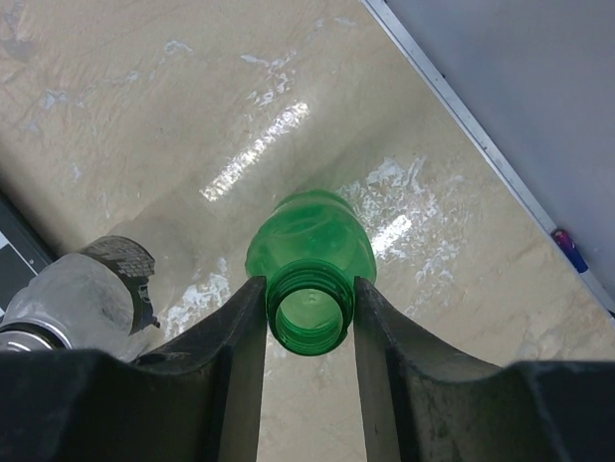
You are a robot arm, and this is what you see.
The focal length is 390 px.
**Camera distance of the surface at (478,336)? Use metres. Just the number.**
0.302

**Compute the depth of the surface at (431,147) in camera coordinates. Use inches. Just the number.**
10.7

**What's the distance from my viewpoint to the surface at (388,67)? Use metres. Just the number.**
0.261

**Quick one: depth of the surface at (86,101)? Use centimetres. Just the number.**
26.0

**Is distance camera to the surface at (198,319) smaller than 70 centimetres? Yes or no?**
yes

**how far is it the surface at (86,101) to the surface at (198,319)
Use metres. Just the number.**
0.168

